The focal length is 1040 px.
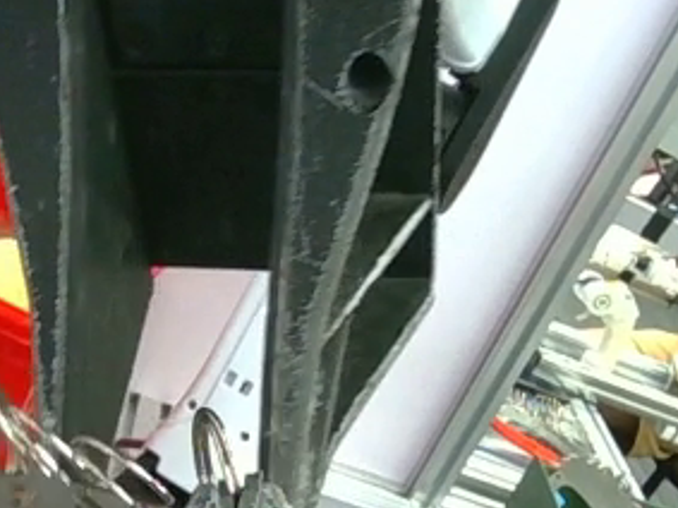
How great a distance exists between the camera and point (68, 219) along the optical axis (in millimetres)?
177

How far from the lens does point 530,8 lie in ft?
1.780

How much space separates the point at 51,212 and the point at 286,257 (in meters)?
0.042

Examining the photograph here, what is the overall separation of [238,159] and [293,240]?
0.047 meters

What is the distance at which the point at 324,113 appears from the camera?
17.3cm

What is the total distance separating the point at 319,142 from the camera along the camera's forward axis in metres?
0.173

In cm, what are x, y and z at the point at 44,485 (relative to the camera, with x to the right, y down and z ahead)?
(-4.8, 3.7, 16.2)

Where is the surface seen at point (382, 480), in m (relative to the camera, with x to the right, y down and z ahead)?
(0.039, 0.210, 0.949)

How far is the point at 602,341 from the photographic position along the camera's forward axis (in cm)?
149.0

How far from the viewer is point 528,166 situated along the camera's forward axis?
2.777 ft

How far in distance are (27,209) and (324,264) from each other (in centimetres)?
5.2

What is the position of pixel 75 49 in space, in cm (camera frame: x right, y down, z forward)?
(-4.5, -3.5, 17.8)

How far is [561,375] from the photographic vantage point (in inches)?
54.15

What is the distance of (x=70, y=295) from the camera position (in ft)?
0.576

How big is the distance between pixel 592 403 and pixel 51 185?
1302 mm

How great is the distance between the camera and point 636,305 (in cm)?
142.4
